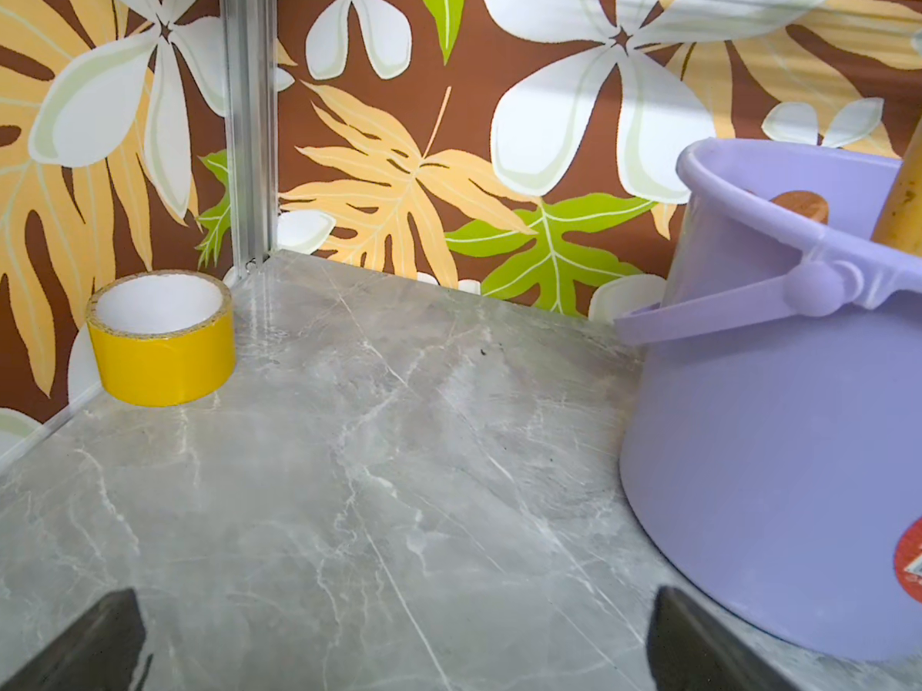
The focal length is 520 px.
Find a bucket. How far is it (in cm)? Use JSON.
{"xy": [879, 452], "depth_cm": 18.0}
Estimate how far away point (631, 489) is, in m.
0.293
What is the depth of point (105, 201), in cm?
37.5
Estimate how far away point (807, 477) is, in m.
0.200
